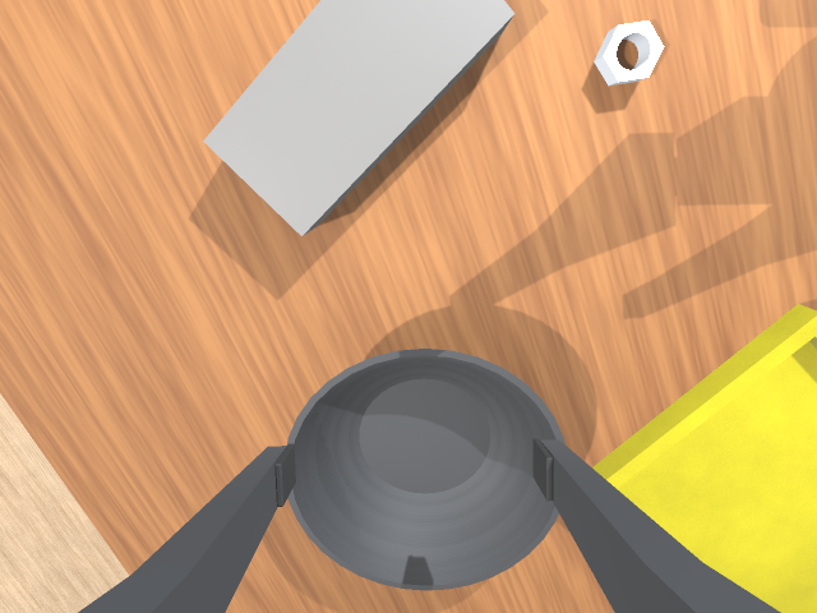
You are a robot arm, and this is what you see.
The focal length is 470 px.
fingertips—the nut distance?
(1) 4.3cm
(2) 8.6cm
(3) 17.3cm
(3) 17.3cm
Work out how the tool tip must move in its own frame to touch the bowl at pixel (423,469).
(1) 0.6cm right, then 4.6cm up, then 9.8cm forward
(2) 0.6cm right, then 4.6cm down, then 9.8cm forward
(2) 0.6cm right, then 4.6cm down, then 9.8cm forward
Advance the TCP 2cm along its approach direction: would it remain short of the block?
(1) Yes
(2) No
(1) Yes
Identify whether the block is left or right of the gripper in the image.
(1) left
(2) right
(1) left
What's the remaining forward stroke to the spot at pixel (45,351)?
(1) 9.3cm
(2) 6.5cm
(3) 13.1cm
(1) 9.3cm
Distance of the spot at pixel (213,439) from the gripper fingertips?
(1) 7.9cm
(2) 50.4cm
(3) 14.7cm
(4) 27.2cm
(3) 14.7cm
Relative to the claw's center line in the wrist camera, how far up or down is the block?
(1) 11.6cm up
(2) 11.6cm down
(1) 11.6cm up
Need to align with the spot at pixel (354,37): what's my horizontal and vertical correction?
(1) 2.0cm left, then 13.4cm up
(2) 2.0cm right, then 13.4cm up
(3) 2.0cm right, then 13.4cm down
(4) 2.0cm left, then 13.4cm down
(1) 2.0cm left, then 13.4cm up
